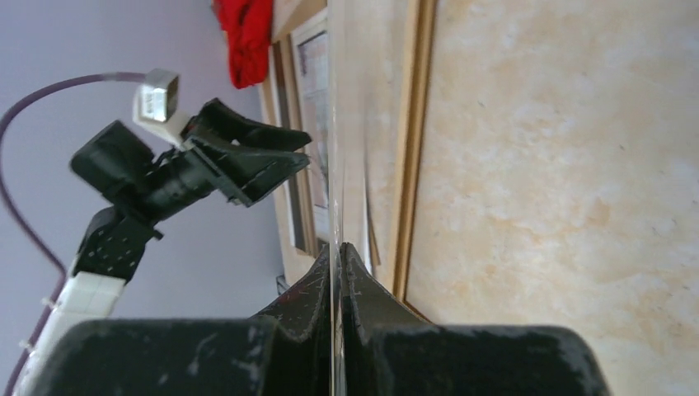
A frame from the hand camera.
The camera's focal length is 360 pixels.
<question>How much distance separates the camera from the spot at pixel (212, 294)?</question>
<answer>Approximately 83.8 centimeters</answer>
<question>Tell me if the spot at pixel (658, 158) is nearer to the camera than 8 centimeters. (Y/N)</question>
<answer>N</answer>
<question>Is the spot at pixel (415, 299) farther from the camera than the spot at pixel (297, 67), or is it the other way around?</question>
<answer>The spot at pixel (297, 67)</answer>
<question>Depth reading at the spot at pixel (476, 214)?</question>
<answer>Approximately 33.3 centimeters</answer>
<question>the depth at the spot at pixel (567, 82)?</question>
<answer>Approximately 24.4 centimeters</answer>
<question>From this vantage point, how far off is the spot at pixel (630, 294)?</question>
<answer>Approximately 23.5 centimeters</answer>
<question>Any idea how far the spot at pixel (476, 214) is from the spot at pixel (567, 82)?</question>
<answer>Approximately 13.5 centimeters</answer>
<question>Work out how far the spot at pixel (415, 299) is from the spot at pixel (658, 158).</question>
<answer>Approximately 29.1 centimeters</answer>
